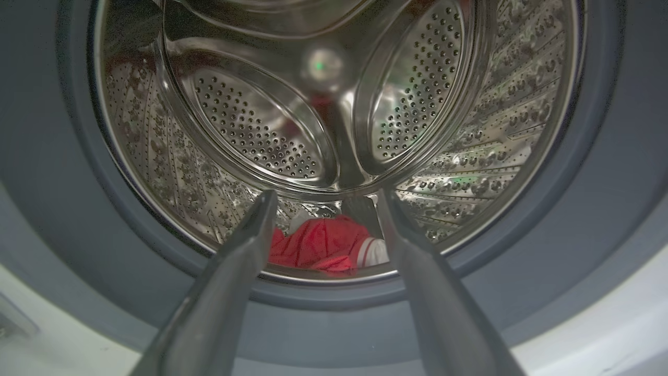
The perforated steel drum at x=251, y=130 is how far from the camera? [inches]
Roughly 19.3 in
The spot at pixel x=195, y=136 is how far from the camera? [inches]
Roughly 17.4 in
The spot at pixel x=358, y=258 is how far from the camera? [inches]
Roughly 13.6 in
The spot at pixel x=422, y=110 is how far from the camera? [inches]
Roughly 19.5 in
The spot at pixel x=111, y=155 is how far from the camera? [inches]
Roughly 6.7 in
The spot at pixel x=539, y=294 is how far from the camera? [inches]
Roughly 6.3 in
